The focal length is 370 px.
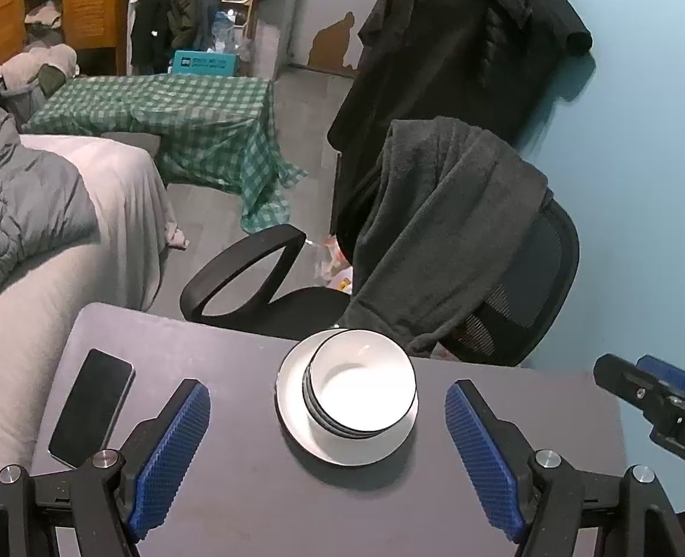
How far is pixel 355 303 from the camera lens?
0.72 meters

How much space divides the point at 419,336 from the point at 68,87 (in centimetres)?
185.5

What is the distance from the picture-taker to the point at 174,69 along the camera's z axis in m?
1.47

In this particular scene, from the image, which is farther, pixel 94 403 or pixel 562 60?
pixel 562 60

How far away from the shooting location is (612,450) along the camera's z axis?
0.45m

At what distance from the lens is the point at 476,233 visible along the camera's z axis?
1.807ft

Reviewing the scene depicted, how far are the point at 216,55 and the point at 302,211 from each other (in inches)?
35.94

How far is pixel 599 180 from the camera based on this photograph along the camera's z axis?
64.4 centimetres

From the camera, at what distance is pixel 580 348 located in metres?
0.68

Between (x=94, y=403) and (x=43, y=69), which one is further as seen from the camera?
(x=43, y=69)

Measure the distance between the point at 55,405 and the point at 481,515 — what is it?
0.54 meters

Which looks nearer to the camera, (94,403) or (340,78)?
(94,403)

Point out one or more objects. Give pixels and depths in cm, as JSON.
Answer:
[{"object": "grey robe", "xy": [447, 229], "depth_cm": 57.2}, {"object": "black phone", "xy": [91, 406], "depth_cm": 33.1}, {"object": "grey table", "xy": [267, 527], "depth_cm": 31.9}, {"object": "white plate", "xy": [295, 420], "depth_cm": 35.7}]

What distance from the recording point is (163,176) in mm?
1421

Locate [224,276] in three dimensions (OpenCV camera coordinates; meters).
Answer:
(-0.188, -0.004, 0.562)

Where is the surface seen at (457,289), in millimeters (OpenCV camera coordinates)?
(196, 19, 605)

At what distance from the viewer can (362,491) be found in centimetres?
36.5

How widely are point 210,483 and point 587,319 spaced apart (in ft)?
2.55
